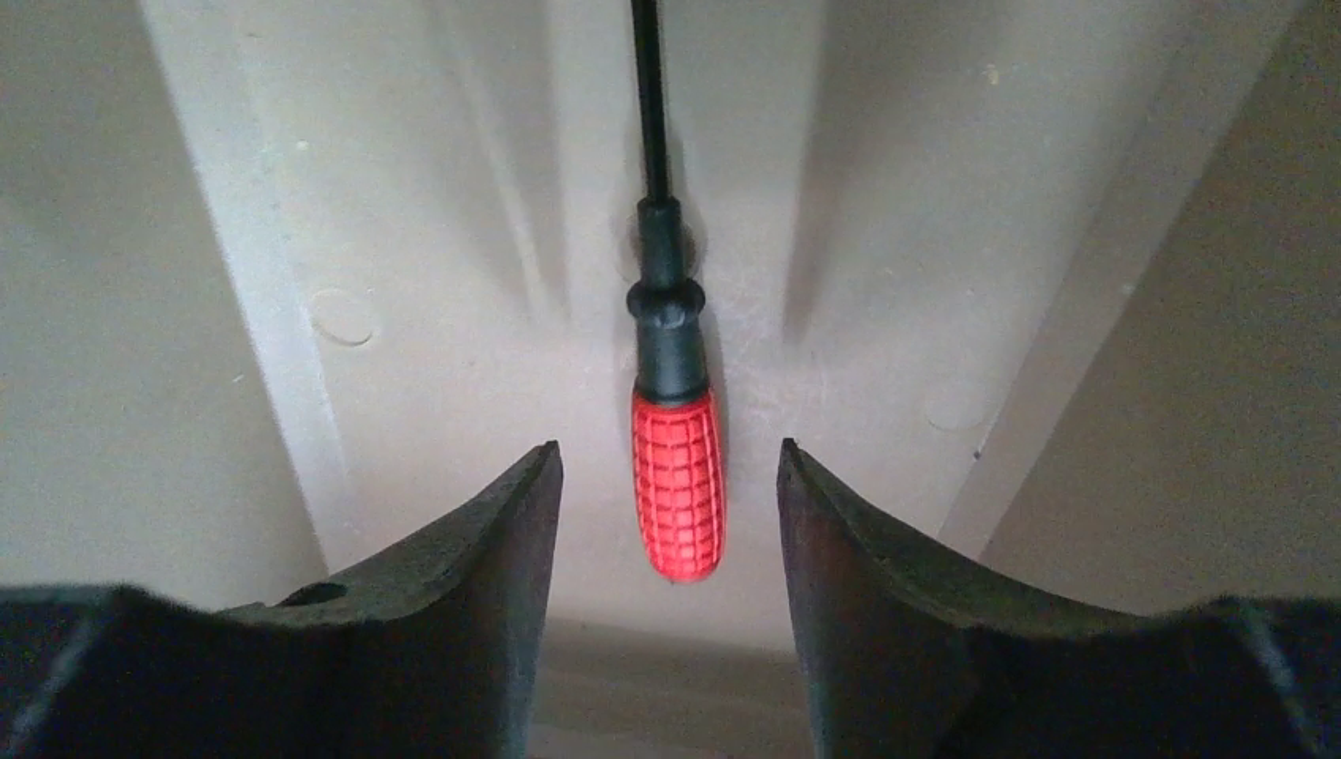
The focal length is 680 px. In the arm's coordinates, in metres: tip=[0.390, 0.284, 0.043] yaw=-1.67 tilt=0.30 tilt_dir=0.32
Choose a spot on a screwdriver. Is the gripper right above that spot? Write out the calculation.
Screwdriver: at (677, 483)
Where the gripper would land: (673, 436)
Offset right in the image ~ 0.001 m
Offset up in the image ~ -0.013 m
Image right, in the arm's axes = (cos(yaw), sin(yaw)) = (cos(-1.67), sin(-1.67)) = (-0.099, -0.995)
Image up, in the arm's axes = (-sin(yaw), cos(yaw)) = (0.995, -0.099)
Move = offset right * image right + offset up * image up = 0.001 * (-0.099, -0.995) + (-0.013) * (0.995, -0.099) = (-0.013, 0.000) m
Goal = tip + move = (0.390, 0.284) + (-0.013, 0.000) = (0.377, 0.284) m
Distance to move = sqrt((-0.013)**2 + 0.000**2) = 0.013 m
Lined up (within 0.02 m)? 0.013 < 0.02, so yes
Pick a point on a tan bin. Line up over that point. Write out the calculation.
Tan bin: at (411, 237)
Where the gripper would land: (673, 436)
Offset right in the image ~ -0.059 m
Offset up in the image ~ 0.040 m
Image right, in the arm's axes = (cos(yaw), sin(yaw)) = (cos(-1.67), sin(-1.67)) = (-0.099, -0.995)
Image up, in the arm's axes = (-sin(yaw), cos(yaw)) = (0.995, -0.099)
Move = offset right * image right + offset up * image up = -0.059 * (-0.099, -0.995) + 0.040 * (0.995, -0.099) = (0.046, 0.055) m
Goal = tip + move = (0.390, 0.284) + (0.046, 0.055) = (0.436, 0.339) m
Distance to move = sqrt(0.046**2 + 0.055**2) = 0.072 m
Lined up already (within 0.02 m)? 0.072 >= 0.02, so no
